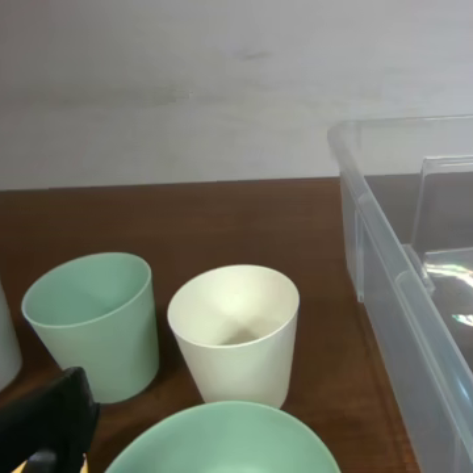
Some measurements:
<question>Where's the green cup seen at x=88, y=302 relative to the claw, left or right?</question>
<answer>left</answer>
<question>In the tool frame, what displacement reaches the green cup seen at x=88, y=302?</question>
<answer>left 15.6 cm, down 10.8 cm and forward 18.8 cm</answer>
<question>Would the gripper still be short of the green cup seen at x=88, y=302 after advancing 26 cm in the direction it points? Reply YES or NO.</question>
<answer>NO</answer>
